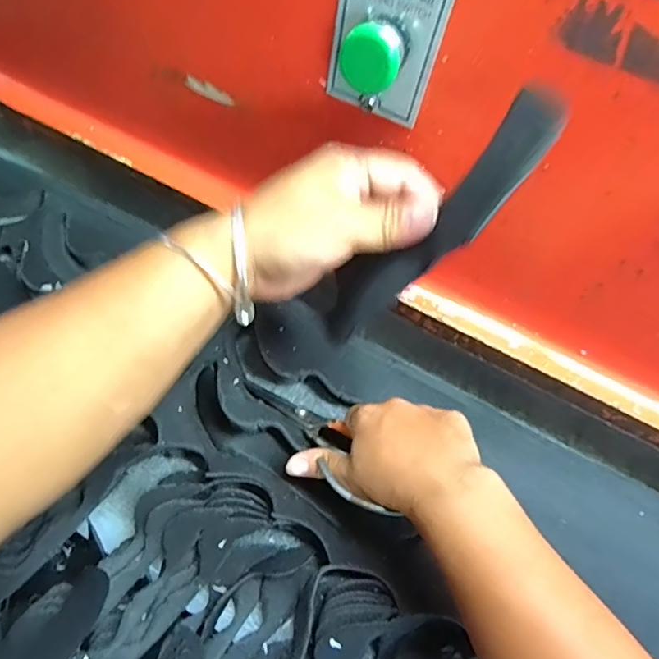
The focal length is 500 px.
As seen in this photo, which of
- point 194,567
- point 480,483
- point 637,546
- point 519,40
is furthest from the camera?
point 637,546

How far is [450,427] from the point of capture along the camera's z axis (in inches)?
14.07

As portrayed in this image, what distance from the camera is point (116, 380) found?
248 millimetres

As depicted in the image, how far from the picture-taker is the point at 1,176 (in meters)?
0.511

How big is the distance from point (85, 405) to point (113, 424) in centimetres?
2.1

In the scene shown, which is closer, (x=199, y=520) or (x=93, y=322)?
(x=93, y=322)

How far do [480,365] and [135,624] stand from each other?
0.378 meters

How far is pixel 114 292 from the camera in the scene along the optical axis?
0.258 m

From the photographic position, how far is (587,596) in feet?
0.875

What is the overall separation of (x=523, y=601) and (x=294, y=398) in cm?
25.4

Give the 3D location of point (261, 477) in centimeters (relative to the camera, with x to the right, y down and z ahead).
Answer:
(-5.4, 11.6, 38.1)

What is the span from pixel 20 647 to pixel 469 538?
0.958 ft

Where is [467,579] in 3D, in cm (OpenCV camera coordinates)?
(7.4, 13.7, 27.4)

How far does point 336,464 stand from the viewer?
1.218 feet

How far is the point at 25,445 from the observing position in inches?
8.76

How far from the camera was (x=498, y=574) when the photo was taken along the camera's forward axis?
10.56 inches

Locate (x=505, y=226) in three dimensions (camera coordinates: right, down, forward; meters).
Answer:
(0.112, -0.065, 0.353)

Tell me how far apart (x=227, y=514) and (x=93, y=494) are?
0.109m

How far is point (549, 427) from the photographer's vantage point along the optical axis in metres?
0.479

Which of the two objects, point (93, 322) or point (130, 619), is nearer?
point (93, 322)

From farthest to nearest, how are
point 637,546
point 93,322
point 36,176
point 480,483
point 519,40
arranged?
point 36,176 > point 637,546 > point 480,483 > point 519,40 > point 93,322

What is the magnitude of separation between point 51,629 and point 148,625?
66 millimetres

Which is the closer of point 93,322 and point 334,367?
point 93,322
